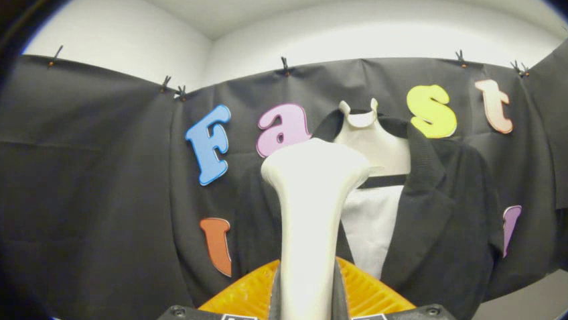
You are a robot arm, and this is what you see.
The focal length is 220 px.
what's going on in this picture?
a gripper holds up a white handheld device in front of a dark jacket, with colorful letters on a black cloth backdrop behind it.

Need the closer of the dark jacket at [445, 225] and point [250, 210] to the camera.
the dark jacket at [445, 225]

So how far away from us is point [191, 44] in this picture?
145.9 cm

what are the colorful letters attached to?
the black cloth backdrop

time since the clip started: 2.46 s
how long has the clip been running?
it's been running for 2.46 seconds.

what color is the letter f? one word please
blue

